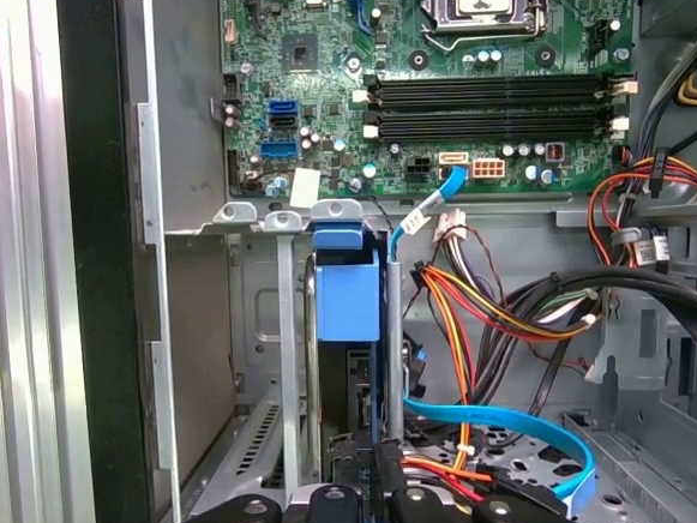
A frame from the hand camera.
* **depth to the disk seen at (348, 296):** 161 millimetres
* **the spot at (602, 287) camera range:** 257 millimetres
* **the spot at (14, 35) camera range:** 315 millimetres
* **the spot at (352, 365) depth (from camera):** 168 millimetres
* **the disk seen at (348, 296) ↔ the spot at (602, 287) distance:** 167 millimetres
